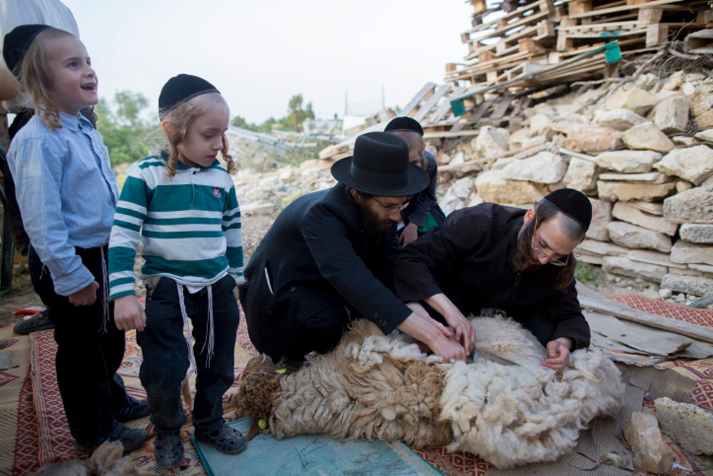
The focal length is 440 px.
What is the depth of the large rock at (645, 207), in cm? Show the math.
Edge pixels: (628, 203), (662, 207)
Real size ≈ 37.3 cm
Apparent size = √((662 - 628)² + (207 - 203)²) = 34 px
Depth = focal length × real size / apparent size = 440 × 37.3 / 34 = 482.7 cm
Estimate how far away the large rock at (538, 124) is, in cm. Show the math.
Edge pixels: (529, 121), (551, 121)
Real size ≈ 33.0 cm
Apparent size = 551 - 529 = 22 px
Depth = focal length × real size / apparent size = 440 × 33.0 / 22 = 660.0 cm
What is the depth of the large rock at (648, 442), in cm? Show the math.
Edge pixels: (637, 411), (658, 474)
Real size ≈ 29.9 cm
Apparent size = √((658 - 637)² + (474 - 411)²) = 66 px
Depth = focal length × real size / apparent size = 440 × 29.9 / 66 = 199.3 cm
